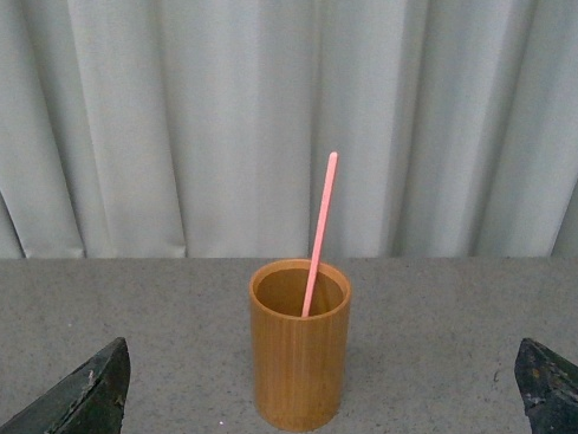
Query: Pixel (297, 390) is how far from the camera? Measure in m. Reply in plain English.
Result: Its depth is about 0.378 m.
Query: How much distance separates the camera from pixel (298, 432)? Measure in m. Reply in plain English.
Result: I'd say 0.402 m.
Query: which of pixel (98, 57) and pixel (66, 386) does the camera see from farther away
Reply in plain English.
Result: I think pixel (98, 57).
Query: camera to pixel (218, 71) longer than camera to pixel (134, 375)?
Result: yes
Query: How far off is pixel (293, 358) from whoever took this picture? Measure in m. Reply in plain English.
Result: Looks like 0.360 m.
